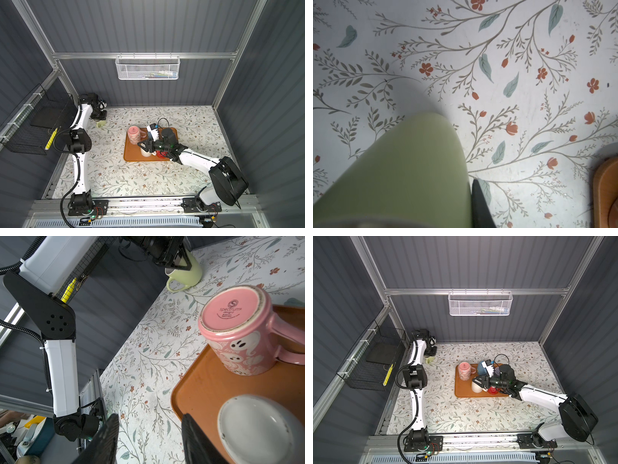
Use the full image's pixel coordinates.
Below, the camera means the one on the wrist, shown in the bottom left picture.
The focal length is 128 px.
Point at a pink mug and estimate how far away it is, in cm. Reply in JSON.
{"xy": [237, 335], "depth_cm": 15.0}
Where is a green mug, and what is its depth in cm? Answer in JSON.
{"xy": [190, 273], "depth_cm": 40.4}
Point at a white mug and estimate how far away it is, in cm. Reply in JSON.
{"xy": [255, 425], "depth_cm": 11.3}
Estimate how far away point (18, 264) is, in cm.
22.9
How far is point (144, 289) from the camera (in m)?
0.65
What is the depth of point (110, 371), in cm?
56.8
